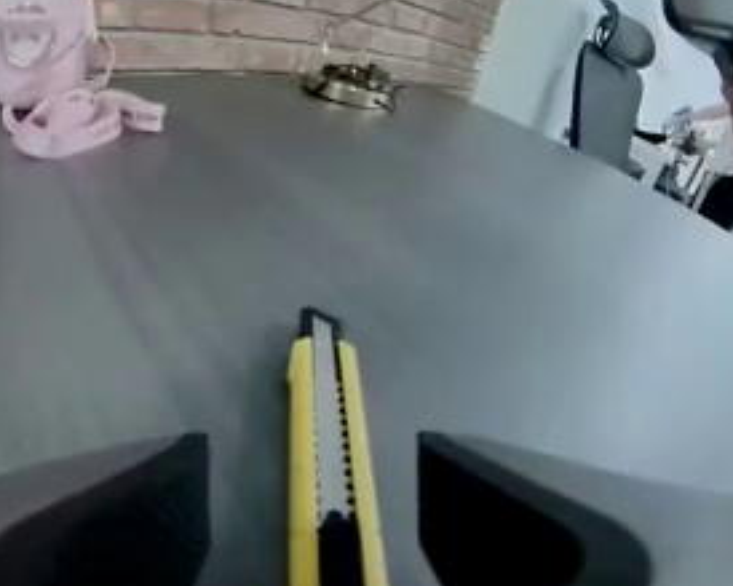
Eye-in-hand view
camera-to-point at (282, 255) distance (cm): 23.3
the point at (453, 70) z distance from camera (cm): 100.3
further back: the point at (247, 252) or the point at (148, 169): point at (148, 169)
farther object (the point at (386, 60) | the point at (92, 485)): point at (386, 60)
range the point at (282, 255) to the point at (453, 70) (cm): 101.2
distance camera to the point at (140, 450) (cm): 9.3
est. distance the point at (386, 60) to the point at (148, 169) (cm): 70.7
